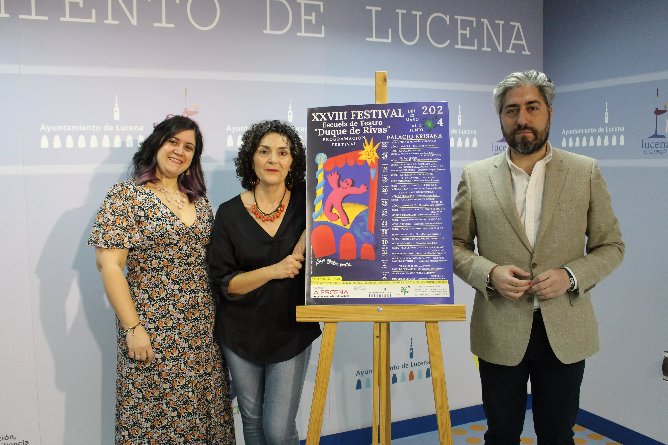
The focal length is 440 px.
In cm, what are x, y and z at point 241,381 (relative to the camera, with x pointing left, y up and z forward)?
(40, -68, 188)

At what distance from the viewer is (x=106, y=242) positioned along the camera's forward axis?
69.1 inches

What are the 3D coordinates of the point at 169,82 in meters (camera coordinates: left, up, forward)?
(0.92, 0.78, 2.44)

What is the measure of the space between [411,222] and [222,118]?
1.42 meters

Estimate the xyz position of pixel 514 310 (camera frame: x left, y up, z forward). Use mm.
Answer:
(-726, -355, 1764)

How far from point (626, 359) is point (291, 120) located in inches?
99.8

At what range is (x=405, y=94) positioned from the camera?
290cm

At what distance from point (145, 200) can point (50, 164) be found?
0.88 meters

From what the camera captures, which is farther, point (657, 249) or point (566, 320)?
point (657, 249)

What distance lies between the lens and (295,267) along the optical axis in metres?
1.76

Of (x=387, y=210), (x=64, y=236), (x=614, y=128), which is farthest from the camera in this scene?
(x=614, y=128)

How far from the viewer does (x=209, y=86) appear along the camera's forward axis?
2.50 m

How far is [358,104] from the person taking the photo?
2.62 meters

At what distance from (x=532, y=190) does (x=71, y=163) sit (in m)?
2.29

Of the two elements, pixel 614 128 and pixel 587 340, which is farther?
pixel 614 128

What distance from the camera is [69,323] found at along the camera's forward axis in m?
2.36

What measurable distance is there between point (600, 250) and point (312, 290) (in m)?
1.18

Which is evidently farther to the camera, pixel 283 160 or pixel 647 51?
pixel 647 51

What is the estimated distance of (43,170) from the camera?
230cm

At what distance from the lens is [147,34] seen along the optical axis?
2389 mm

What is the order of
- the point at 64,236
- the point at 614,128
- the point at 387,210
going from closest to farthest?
the point at 387,210 < the point at 64,236 < the point at 614,128

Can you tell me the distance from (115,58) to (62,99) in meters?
0.35

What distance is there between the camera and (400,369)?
9.75 feet
